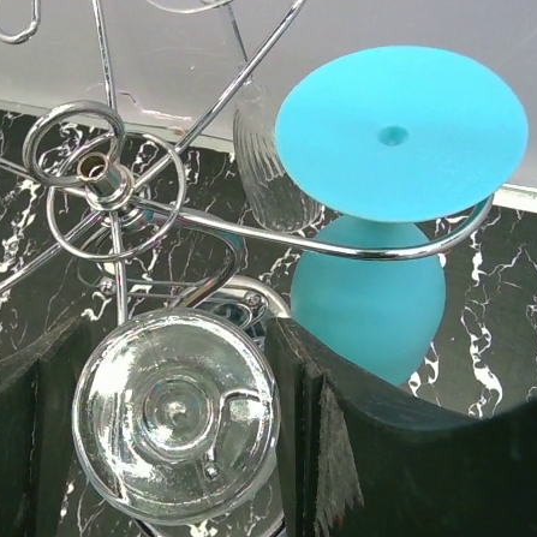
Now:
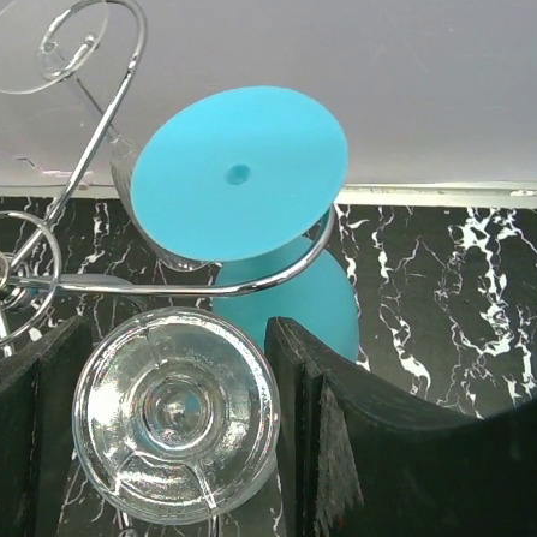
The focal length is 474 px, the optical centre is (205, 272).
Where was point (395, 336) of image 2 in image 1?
[473, 343]
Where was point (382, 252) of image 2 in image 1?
[478, 254]
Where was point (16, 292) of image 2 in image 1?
[134, 213]
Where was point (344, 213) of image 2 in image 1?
hidden
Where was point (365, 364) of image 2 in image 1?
[435, 364]
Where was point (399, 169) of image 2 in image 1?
[517, 169]
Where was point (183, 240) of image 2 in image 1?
[325, 189]
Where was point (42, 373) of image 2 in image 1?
on the gripper
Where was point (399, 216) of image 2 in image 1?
[505, 219]
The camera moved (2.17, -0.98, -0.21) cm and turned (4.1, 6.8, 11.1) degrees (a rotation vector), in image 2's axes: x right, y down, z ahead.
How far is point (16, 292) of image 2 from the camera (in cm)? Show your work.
Same point in image 1: (134, 213)
Lens distortion: small
With the camera's turn undone = (134, 213) rotated by (-4.1, -6.8, -11.1) degrees = (69, 266)
Parallax in x = 69 - 16 = 53 px
Pixels from centre = 69 - 205 = -136 px
Depth = (focal length * move right - pixels from centre * move ahead) / parallax = (474 * 2.17 - (-136) * (-0.21)) / 53 = (1028.58 - 28.56) / 53 = 1000.02 / 53 = 18.9 cm
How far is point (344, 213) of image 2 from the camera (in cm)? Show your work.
Same point in image 1: hidden, so can't triangulate
Depth ~ 51.6 cm
